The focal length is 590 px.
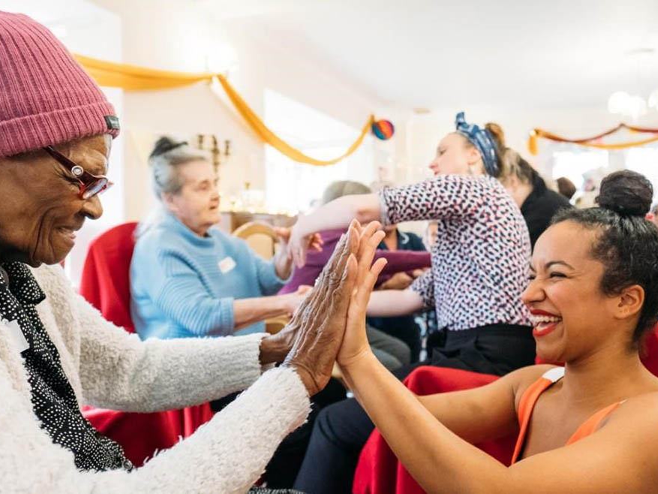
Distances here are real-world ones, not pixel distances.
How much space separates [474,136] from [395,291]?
633 mm

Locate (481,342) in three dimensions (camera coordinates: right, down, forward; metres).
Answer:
(0.43, 0.27, 1.66)

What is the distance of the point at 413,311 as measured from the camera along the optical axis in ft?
7.03

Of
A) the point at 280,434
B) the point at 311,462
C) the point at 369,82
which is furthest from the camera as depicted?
the point at 369,82

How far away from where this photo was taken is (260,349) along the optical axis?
1353 millimetres

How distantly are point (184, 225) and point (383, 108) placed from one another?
24.4ft

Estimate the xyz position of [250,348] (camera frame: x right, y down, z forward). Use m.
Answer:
(-0.18, 0.23, 1.34)

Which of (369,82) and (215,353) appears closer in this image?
(215,353)

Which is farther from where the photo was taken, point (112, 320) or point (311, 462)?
point (112, 320)

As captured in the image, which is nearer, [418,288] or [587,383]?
[587,383]

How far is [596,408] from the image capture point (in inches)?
45.5

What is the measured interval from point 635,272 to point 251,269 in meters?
1.80

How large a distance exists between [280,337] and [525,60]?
21.4ft

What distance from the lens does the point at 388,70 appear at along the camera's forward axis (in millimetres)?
7403

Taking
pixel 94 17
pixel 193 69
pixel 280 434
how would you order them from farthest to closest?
1. pixel 193 69
2. pixel 94 17
3. pixel 280 434

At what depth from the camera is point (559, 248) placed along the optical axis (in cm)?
121

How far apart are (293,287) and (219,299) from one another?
0.60 metres

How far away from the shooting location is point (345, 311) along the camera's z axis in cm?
114

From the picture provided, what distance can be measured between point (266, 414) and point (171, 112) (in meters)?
4.09

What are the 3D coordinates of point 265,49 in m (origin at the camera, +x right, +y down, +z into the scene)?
(-0.66, -2.04, 6.05)

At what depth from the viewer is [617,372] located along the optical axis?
1168 millimetres

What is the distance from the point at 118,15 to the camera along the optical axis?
159 inches

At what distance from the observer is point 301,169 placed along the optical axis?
7.77 metres
